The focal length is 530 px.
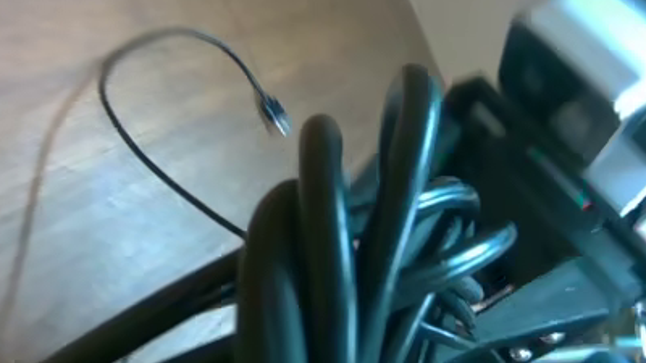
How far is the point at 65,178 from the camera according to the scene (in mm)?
271

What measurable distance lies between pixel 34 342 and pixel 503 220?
0.211 metres

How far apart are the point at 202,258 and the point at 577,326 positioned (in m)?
0.231

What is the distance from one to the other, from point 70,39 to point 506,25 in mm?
676

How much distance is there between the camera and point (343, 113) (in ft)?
1.794

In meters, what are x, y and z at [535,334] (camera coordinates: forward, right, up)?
(0.161, 0.064, -0.047)

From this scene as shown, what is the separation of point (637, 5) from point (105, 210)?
25.7cm

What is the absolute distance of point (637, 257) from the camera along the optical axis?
0.559 feet

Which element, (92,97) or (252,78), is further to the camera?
(252,78)

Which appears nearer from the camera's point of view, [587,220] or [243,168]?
[587,220]

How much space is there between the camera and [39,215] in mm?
254

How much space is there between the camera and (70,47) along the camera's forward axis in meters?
0.297

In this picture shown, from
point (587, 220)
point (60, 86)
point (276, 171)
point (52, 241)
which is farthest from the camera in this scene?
point (276, 171)

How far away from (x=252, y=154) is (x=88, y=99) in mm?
139

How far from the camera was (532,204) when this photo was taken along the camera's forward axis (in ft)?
0.578

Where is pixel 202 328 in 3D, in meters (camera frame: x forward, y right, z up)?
(0.320, -0.075, -0.091)

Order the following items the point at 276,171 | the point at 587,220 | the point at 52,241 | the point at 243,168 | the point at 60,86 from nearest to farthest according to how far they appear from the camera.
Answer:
1. the point at 587,220
2. the point at 52,241
3. the point at 60,86
4. the point at 243,168
5. the point at 276,171

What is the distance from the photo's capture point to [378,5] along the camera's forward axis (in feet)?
2.366

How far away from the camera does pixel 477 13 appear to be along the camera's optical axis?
811 mm

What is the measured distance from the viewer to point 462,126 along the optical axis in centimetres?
19.4

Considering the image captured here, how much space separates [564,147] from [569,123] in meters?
0.016

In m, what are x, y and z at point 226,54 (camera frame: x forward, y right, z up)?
(0.417, -0.077, 0.102)

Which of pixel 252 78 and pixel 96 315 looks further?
pixel 252 78
